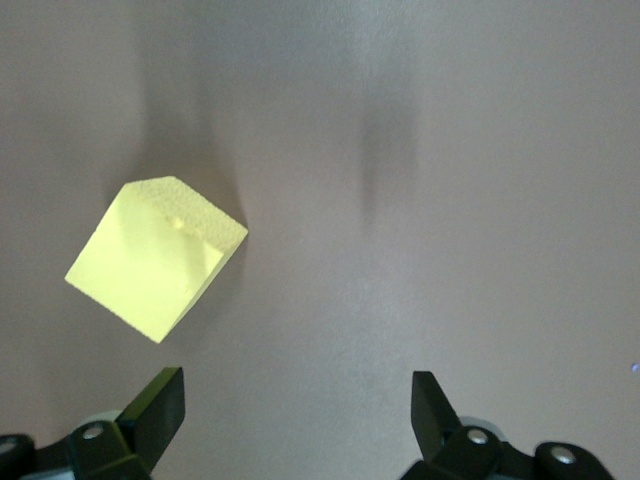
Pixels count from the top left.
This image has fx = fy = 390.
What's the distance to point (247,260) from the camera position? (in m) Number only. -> 0.254
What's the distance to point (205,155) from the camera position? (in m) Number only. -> 0.240
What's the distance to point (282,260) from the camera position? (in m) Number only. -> 0.254
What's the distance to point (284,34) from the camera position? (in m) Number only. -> 0.222
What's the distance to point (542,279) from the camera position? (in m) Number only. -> 0.251
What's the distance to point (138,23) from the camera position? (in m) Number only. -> 0.223
